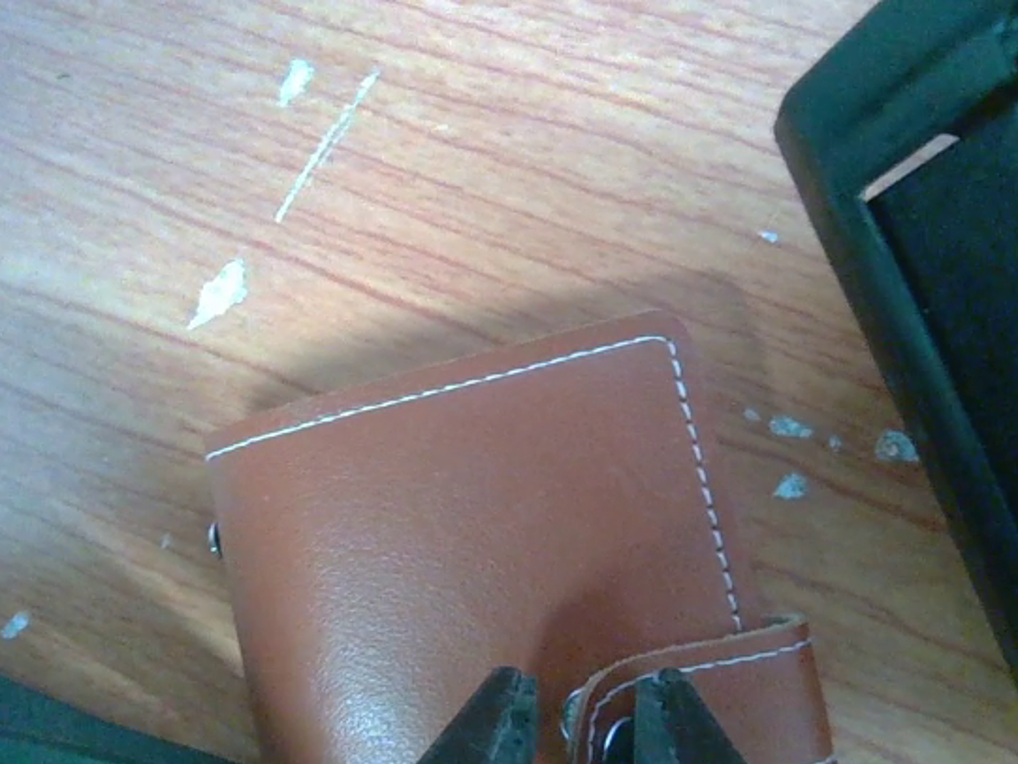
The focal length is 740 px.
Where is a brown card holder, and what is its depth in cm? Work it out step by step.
Position in the image: (512, 507)
Edges: (253, 704), (749, 575)
Span in the image = √((749 − 253)² + (704 − 575)²) = 513 px
Physical span ≈ 8.6 cm
Distance from the camera = focal length × physical span / span in the image = 740 × 8.6 / 513 = 12.4 cm
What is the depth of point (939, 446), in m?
0.081
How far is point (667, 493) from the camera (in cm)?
11.5
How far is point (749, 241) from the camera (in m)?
0.113
